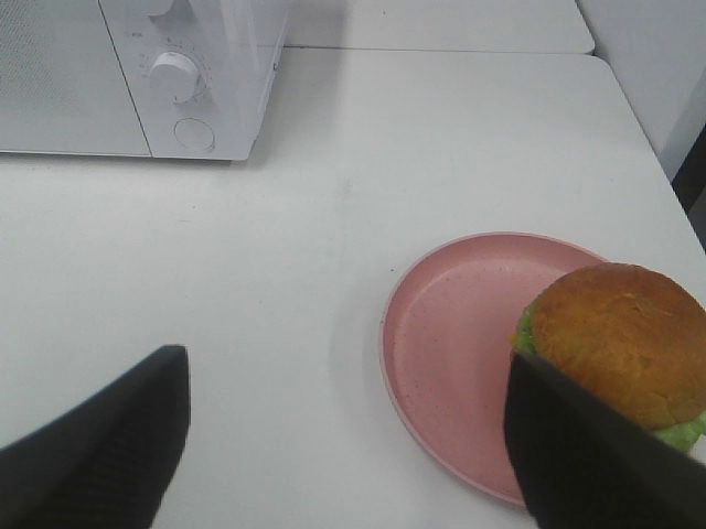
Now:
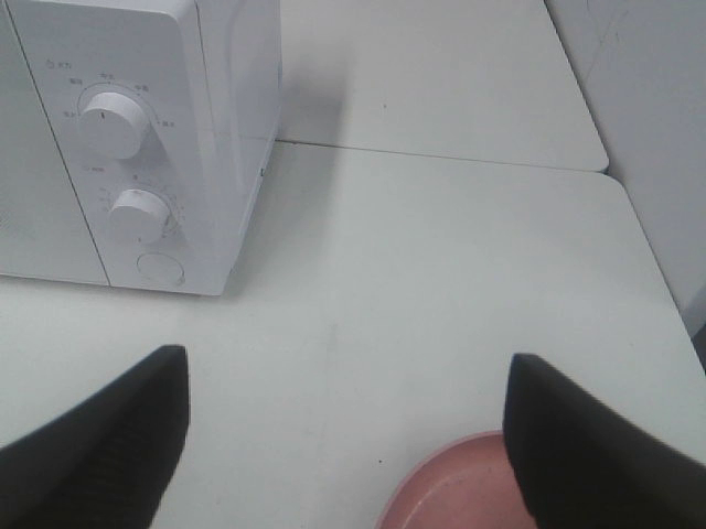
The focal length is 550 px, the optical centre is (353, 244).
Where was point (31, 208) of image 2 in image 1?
[83, 82]
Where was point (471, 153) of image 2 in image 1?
[465, 44]
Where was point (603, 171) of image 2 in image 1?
[590, 53]
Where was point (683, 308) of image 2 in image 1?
[660, 151]
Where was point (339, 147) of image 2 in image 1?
[343, 48]
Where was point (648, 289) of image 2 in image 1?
[628, 139]
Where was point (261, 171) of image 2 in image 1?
[274, 65]
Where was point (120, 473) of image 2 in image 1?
on the gripper
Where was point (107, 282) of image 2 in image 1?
[149, 153]
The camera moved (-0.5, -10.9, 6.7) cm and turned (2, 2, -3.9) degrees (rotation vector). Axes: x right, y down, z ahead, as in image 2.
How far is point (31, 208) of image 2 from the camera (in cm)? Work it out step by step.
In image 1: (83, 82)
Lens distortion: small
Corrected for the turn = (83, 82) rotated by (-2, -2, 3.9) degrees = (73, 81)
Shift in y = 81 - 208 = -127 px
Pixels from centre = 81 - 244 = -163 px
Depth = (focal length * move down - pixels from centre * move ahead) / shift = (550 * (-10.9) - (-163) * 6.7) / (-127) = (-5995 - (-1092.1)) / (-127) = -4902.9 / (-127) = 38.6 cm
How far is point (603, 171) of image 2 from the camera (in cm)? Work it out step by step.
In image 1: (590, 53)
Lens distortion: small
Corrected for the turn = (590, 53) rotated by (-2, -2, 3.9) degrees = (577, 92)
Shift in y = 92 - 171 = -79 px
Pixels from centre = 92 - 244 = -152 px
Depth = (focal length * move down - pixels from centre * move ahead) / shift = (550 * (-10.9) - (-152) * 6.7) / (-79) = (-5995 - (-1018.4)) / (-79) = -4976.6 / (-79) = 63.0 cm
